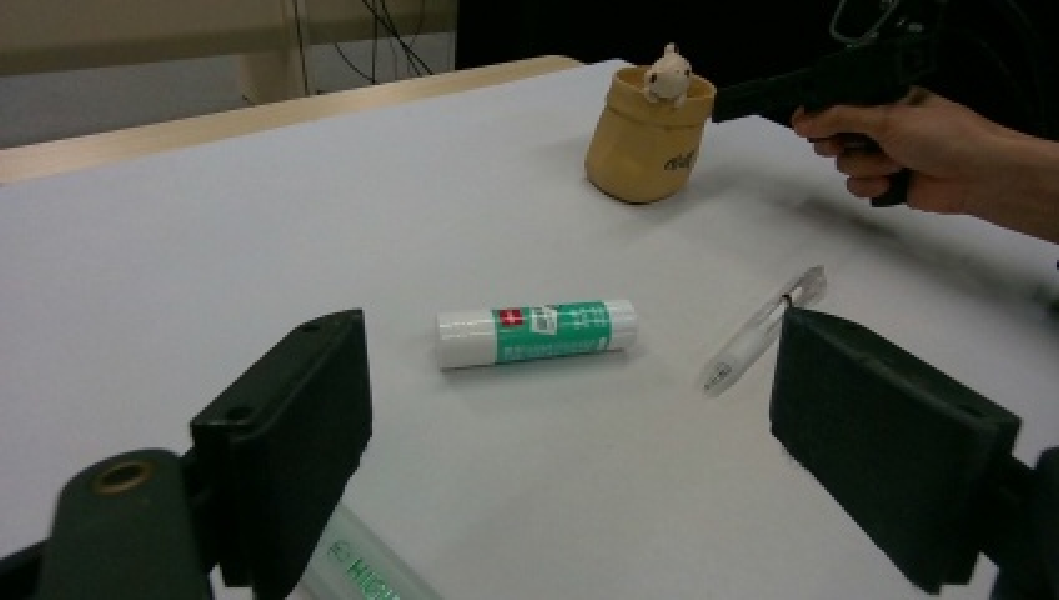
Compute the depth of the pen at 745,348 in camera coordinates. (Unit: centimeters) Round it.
29cm
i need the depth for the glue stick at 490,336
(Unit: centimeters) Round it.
25cm
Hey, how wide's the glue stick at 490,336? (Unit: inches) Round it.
1in
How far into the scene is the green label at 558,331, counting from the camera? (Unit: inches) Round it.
10in
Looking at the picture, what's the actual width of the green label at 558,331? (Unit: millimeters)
24mm
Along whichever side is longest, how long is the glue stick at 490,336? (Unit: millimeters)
96mm
